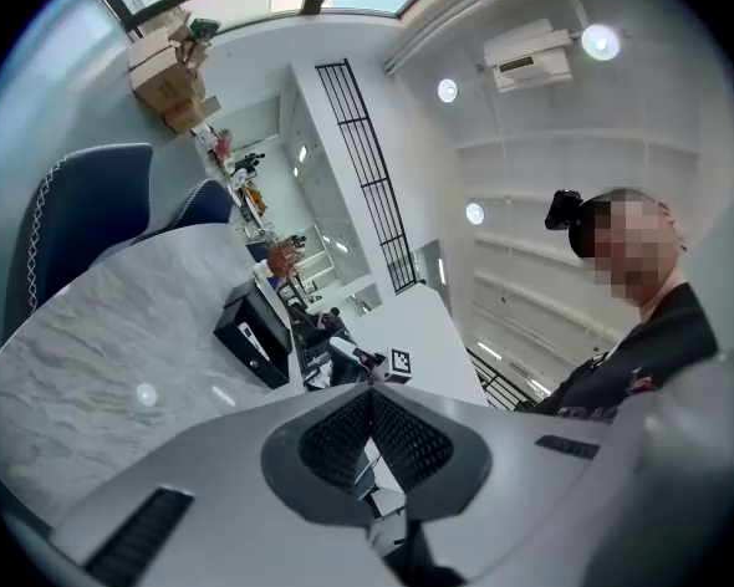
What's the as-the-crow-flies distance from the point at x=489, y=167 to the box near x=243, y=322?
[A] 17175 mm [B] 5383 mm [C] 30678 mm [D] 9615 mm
B
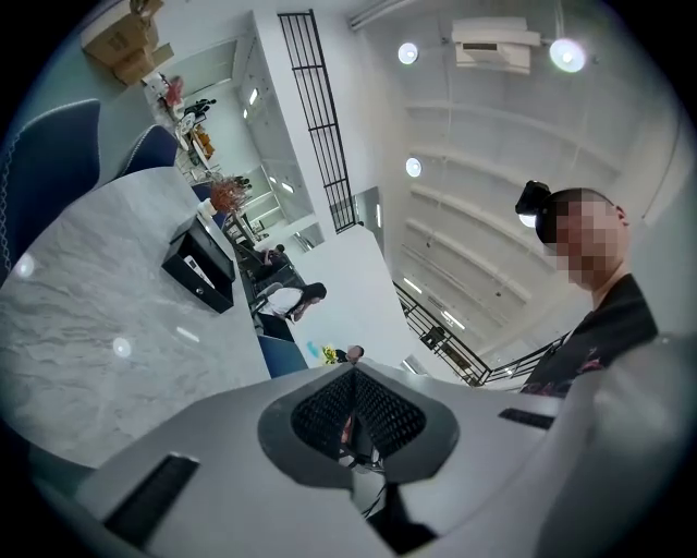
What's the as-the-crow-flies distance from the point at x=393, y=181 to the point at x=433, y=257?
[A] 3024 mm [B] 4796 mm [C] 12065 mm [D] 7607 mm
A
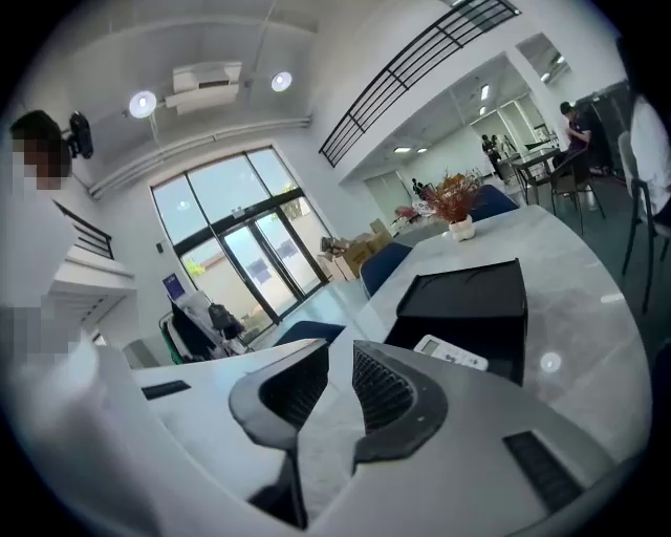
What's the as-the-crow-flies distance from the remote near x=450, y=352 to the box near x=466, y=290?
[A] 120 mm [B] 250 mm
A
